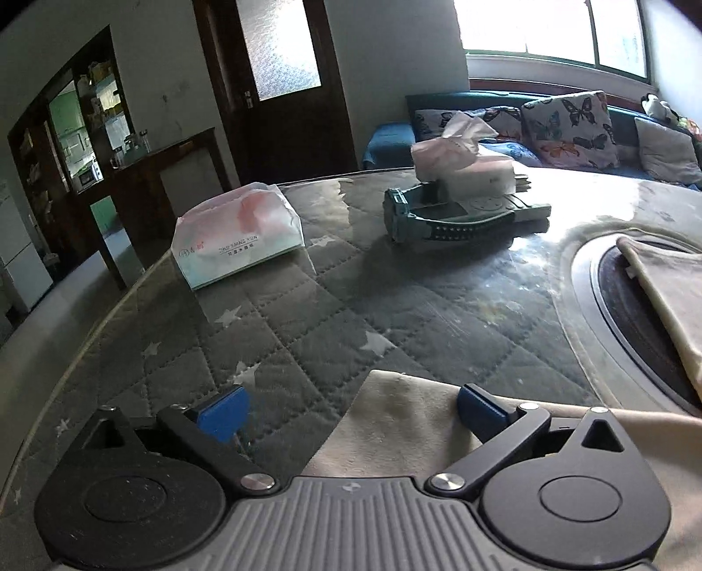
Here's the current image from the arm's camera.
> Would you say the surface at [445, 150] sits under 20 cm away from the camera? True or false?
false
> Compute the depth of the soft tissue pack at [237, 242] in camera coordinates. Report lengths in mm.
283 mm
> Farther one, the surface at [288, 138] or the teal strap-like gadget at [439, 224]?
the surface at [288, 138]
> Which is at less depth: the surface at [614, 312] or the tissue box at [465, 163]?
the surface at [614, 312]
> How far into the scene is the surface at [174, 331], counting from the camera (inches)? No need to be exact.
10 in
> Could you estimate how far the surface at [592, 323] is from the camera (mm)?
179 mm
